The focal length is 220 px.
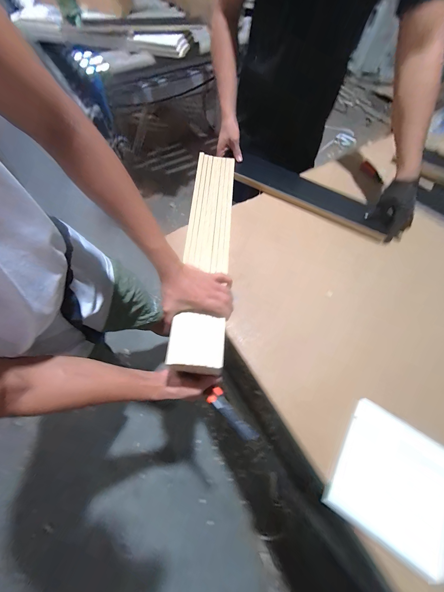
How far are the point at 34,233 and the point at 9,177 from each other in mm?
66

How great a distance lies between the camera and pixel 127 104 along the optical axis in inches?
65.77

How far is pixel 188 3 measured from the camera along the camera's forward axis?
1201 mm

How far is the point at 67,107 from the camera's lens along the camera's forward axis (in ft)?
0.846

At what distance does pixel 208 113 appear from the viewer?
227.3 cm

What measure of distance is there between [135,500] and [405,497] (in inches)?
47.58

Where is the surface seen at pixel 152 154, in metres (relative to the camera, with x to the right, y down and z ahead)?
(-0.671, -1.363, 2.122)

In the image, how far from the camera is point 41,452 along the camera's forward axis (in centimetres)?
118.4

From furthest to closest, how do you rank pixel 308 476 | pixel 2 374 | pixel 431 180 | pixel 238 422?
pixel 308 476, pixel 431 180, pixel 238 422, pixel 2 374

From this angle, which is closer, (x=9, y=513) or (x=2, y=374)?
(x=2, y=374)

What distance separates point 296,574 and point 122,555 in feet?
2.393

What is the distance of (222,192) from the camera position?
0.582 m

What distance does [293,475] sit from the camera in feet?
3.366

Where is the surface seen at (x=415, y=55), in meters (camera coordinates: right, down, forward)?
(0.484, -0.601, 0.550)

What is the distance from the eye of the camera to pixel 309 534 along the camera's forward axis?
2.938 feet

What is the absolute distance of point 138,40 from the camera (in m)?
0.969

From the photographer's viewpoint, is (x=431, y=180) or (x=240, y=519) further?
(x=240, y=519)

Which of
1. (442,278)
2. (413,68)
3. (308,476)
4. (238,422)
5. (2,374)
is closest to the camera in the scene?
(2,374)

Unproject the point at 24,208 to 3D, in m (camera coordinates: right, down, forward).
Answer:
(-0.233, -0.103, 0.260)

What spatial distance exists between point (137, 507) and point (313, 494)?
32.34 inches

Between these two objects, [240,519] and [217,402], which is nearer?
[217,402]

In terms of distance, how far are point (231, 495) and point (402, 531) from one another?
2.959 feet

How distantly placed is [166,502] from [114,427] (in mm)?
442
